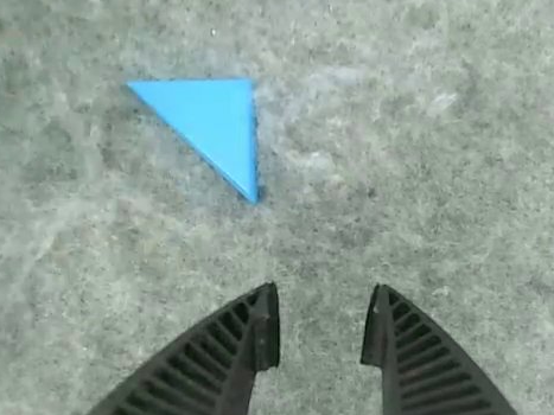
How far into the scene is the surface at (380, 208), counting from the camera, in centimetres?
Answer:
16.0
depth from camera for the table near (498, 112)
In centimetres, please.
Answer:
16.6
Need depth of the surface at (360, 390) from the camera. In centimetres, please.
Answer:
15.5
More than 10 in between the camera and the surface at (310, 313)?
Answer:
No.
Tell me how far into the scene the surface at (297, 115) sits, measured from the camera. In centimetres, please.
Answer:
15.9
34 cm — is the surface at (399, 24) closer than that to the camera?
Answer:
Yes.
